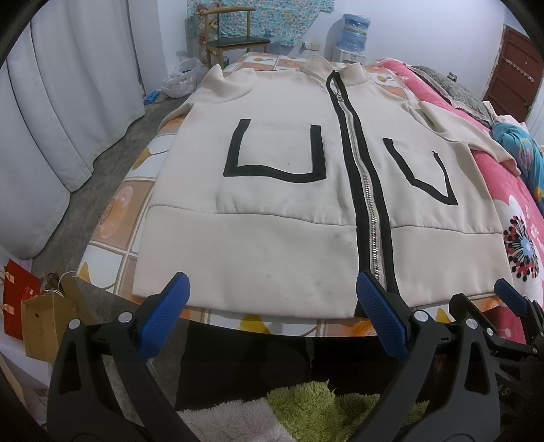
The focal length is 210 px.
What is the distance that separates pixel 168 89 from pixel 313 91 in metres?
1.463

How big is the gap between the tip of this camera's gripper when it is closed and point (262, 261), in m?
0.049

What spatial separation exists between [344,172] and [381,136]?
140 millimetres

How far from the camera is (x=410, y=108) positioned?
39.7cm

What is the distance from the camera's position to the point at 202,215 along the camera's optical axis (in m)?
0.200

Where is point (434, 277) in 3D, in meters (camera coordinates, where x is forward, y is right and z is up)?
(0.171, 0.177, -0.066)

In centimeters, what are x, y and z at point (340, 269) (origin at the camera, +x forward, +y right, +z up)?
(18.0, 6.2, -4.7)

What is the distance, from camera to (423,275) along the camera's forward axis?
0.571 ft

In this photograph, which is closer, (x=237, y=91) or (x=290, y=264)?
(x=290, y=264)

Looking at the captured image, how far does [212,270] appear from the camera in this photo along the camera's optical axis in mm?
174

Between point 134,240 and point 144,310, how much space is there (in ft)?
0.503

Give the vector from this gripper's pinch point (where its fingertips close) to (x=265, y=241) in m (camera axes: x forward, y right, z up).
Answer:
(0.054, -0.007, 0.014)

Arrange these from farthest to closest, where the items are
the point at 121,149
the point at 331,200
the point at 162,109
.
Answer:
the point at 162,109 > the point at 121,149 > the point at 331,200

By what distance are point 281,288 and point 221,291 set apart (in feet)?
0.169

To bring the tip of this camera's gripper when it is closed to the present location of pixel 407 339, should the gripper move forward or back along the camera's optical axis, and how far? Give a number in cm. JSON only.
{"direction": "back", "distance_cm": 7.4}

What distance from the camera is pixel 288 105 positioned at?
0.330 meters

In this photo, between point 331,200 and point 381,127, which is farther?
point 381,127

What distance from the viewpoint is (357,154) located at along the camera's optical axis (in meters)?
0.264

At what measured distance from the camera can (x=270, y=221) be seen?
19.3 cm

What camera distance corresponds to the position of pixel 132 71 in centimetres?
104.9

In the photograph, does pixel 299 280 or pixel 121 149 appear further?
pixel 121 149

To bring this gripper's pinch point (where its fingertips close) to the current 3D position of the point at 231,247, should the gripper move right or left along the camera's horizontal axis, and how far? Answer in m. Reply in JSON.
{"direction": "left", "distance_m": 0.037}

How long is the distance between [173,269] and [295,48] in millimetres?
2182

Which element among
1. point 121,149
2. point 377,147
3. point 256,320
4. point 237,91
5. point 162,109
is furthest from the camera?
point 162,109

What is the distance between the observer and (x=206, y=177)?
0.734 ft

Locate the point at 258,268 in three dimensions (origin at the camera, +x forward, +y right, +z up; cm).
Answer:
(17.8, -1.2, -4.4)

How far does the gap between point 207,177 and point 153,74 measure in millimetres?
1817
